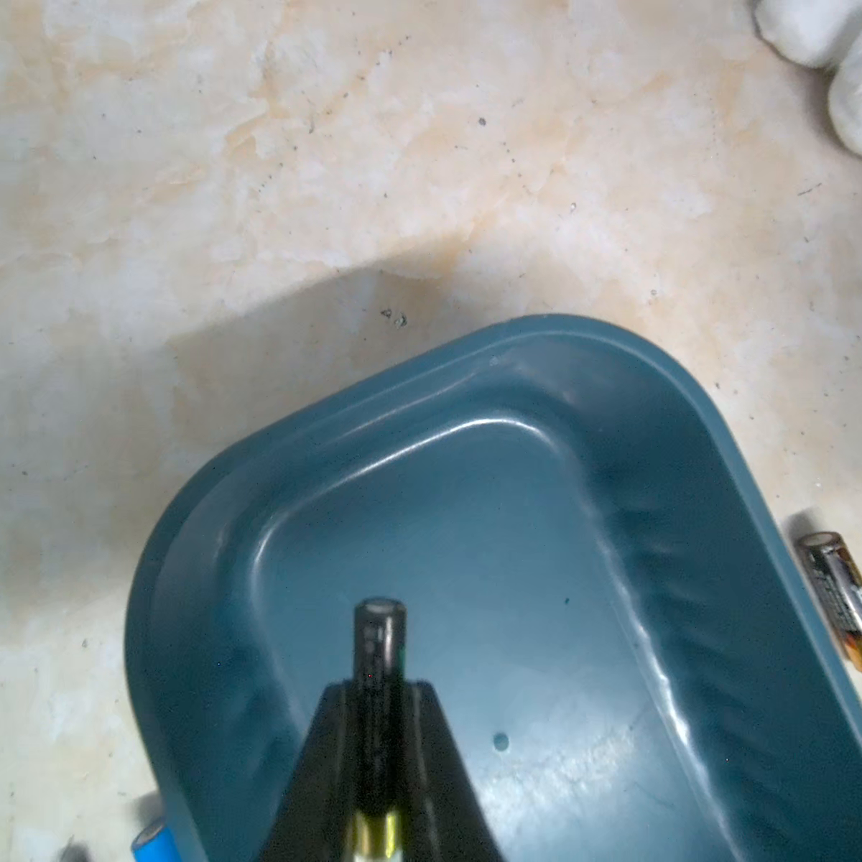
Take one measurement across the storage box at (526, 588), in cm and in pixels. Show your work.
Physical size ≈ 17.2 cm
Endpoints: (131, 588), (807, 588)
Size in pixels = 807 - 131 = 676 px
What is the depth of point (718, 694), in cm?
16.7
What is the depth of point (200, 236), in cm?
19.5
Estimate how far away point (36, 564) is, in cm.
17.9
